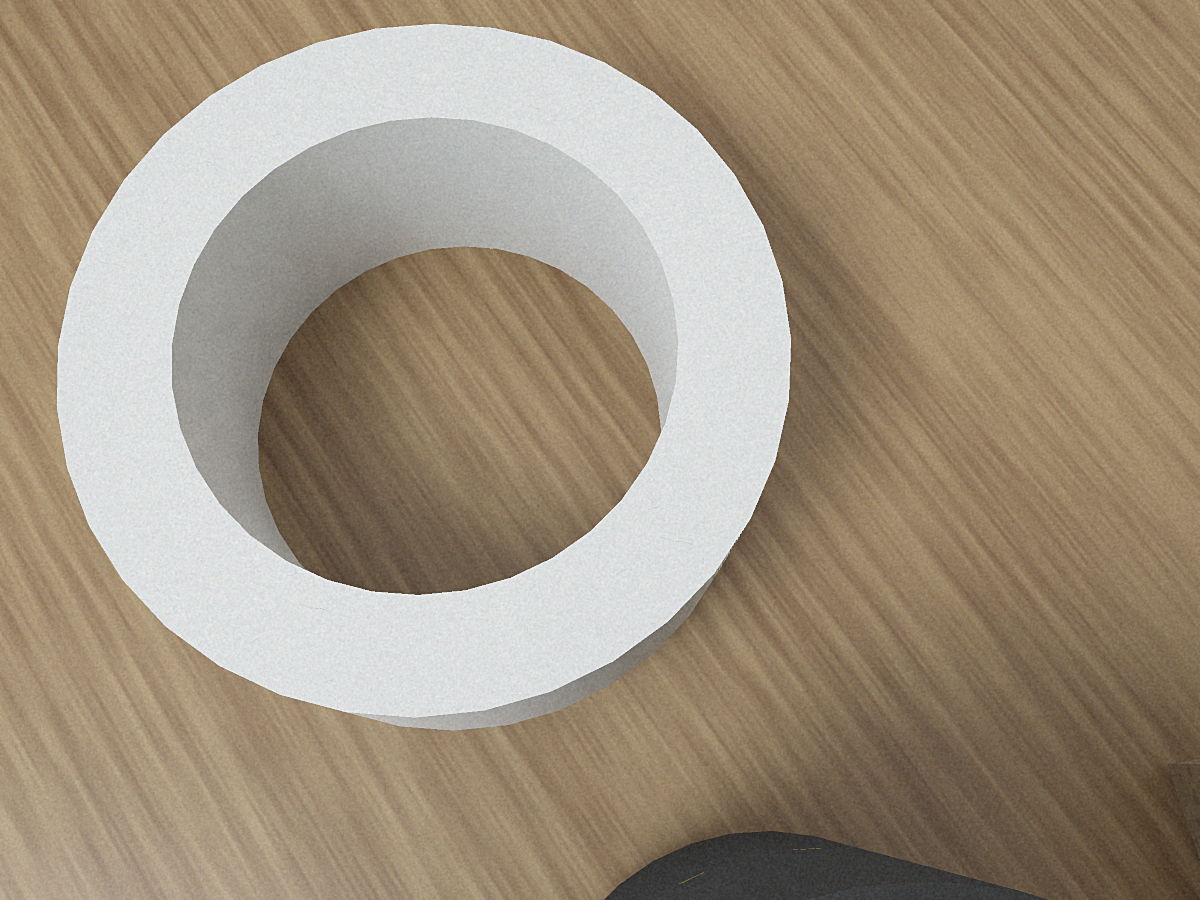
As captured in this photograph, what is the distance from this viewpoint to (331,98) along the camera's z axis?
0.191 metres

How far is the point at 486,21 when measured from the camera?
0.821ft

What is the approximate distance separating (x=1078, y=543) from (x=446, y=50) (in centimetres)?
14.2

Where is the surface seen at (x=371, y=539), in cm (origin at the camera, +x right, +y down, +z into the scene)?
(-4.2, 1.6, 22.1)

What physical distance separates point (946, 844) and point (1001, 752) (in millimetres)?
19

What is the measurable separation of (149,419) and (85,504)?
1.5cm

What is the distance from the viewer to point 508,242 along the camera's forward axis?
0.232 m

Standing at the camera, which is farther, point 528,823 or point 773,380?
point 528,823

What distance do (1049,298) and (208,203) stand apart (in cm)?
15.6

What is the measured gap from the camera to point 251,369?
21.8cm

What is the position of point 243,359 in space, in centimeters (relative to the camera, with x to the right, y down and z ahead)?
(-6.3, -1.6, 21.3)

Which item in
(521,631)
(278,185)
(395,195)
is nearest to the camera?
(521,631)

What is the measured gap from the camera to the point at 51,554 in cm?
22.0

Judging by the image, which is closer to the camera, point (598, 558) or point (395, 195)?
point (598, 558)

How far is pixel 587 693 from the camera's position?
20.6 cm

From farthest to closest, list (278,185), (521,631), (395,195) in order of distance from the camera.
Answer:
(395,195) → (278,185) → (521,631)

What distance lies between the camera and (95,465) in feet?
0.575

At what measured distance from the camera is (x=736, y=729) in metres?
0.213

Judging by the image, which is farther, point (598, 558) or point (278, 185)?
point (278, 185)

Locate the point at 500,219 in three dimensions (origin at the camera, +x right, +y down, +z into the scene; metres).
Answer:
(-0.018, -0.043, 0.223)

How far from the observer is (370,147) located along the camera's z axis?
0.196 m

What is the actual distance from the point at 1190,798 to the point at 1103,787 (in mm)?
14

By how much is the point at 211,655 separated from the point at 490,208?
0.096 meters
